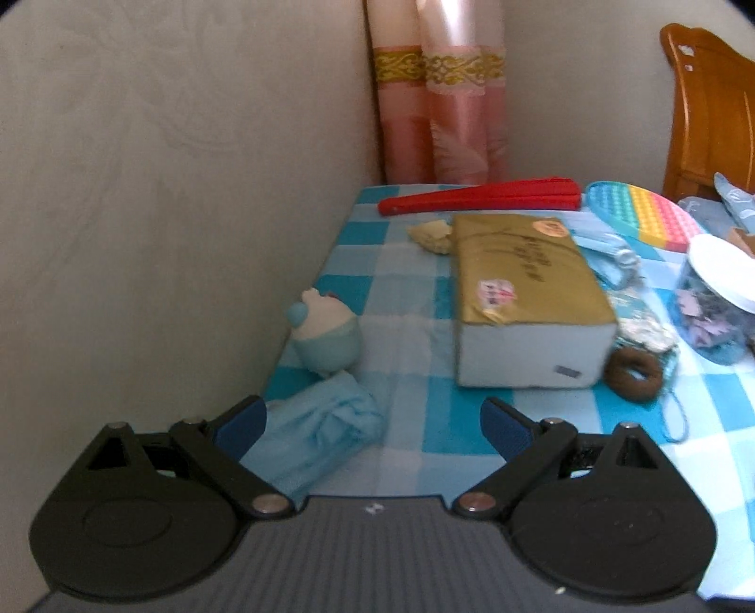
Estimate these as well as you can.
[request] Should the operator aim the camera further left or right to frame the brown scrunchie in the middle?
Options: left | right
[reply] right
[request] To put the brown scrunchie at the image centre by turning the camera, should the camera turn left or right?
Options: right | left
[reply] right
[request] Cutting a taut straight cable from the camera to each object, which object, the gold tissue pack or the red folded fan, gets the longer cable?
Options: the red folded fan | the gold tissue pack
[reply] the red folded fan
[request] Trimming the picture from its left side, which would disappear sooner: the red folded fan or the round teal-and-white plush toy?
Options: the red folded fan | the round teal-and-white plush toy
[reply] the round teal-and-white plush toy
[request] Pulled directly away from the camera, would the red folded fan lead the way ahead of the gold tissue pack?
Options: no | yes
[reply] yes
[request] Loading items starting from the right side of the image, is the round teal-and-white plush toy loaded before or after the gold tissue pack?
Options: before | after
[reply] after
